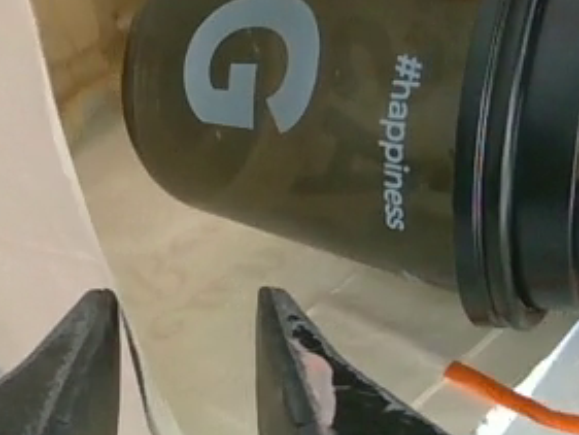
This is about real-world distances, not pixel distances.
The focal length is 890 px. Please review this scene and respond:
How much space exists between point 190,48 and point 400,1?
0.164 feet

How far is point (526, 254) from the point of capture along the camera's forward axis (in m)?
0.16

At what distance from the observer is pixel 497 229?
15.2 centimetres

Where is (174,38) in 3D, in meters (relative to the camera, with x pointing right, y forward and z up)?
(-0.025, 0.190, 0.039)

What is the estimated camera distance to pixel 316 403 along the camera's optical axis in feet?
0.31

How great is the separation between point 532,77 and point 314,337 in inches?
2.27

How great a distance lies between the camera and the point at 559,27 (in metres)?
0.14

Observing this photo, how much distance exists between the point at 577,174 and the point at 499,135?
0.64 inches

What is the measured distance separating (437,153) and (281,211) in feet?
0.13

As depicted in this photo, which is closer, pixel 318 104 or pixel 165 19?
pixel 318 104

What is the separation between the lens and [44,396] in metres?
0.09

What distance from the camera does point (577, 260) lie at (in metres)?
0.16

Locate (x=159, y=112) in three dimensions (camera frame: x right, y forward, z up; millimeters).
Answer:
(-29, 193, 23)

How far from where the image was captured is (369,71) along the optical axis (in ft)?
0.52

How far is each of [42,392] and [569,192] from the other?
0.09m

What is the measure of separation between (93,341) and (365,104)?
6.8 cm

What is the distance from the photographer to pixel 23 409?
0.09m

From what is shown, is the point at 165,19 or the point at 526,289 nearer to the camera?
the point at 526,289

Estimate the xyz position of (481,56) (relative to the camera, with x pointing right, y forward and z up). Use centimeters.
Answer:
(3.0, 14.5, 2.6)

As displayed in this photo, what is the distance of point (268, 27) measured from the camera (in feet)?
0.57
